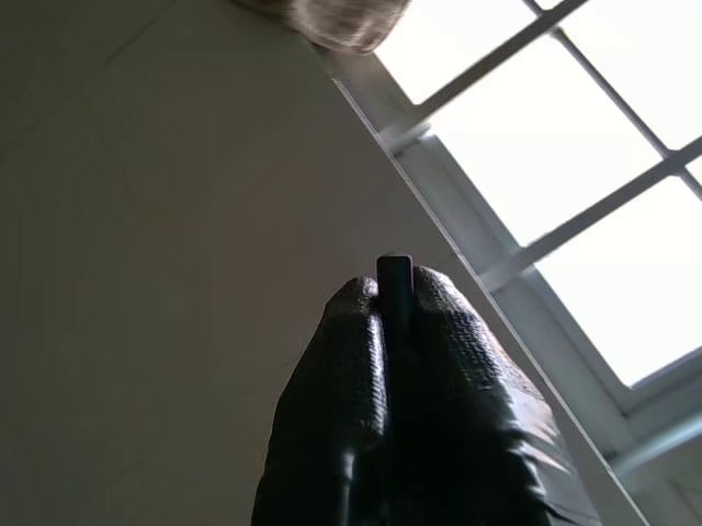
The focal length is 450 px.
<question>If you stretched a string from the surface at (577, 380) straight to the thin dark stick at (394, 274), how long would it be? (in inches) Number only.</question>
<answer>13.6</answer>
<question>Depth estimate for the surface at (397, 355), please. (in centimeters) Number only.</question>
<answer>7.5</answer>
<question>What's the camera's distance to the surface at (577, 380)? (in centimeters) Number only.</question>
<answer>36.4</answer>
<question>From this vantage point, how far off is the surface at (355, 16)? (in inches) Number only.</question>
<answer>15.5</answer>
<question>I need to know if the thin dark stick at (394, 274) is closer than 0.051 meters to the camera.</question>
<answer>No.</answer>
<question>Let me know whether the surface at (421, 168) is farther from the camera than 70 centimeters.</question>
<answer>No.</answer>
